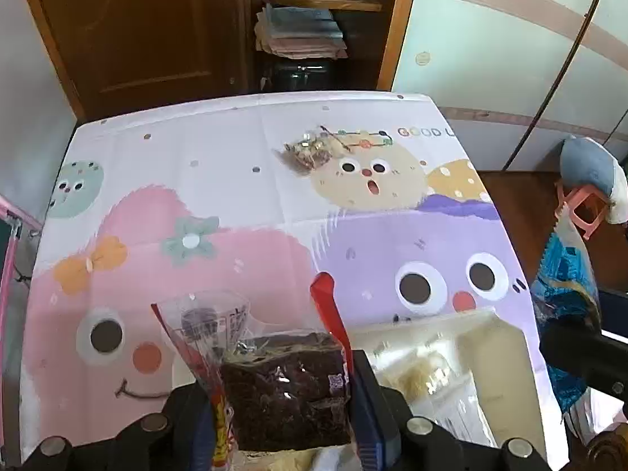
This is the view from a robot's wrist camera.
To fit around the dark brown snack, the fingers should spread 3.8 centimeters.
The distance from the camera to the dark brown snack is 10.3 centimeters.
